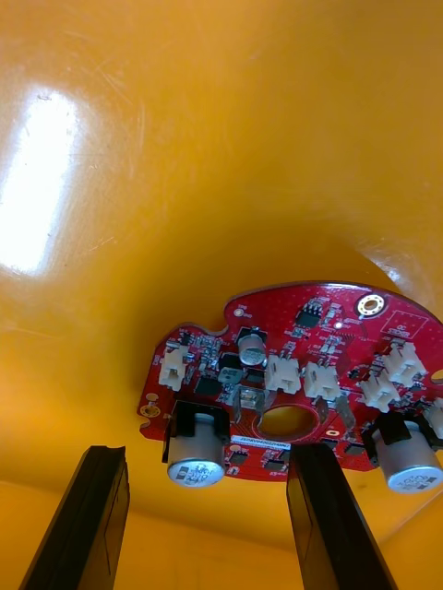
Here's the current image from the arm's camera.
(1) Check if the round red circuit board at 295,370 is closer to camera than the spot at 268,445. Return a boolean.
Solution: True
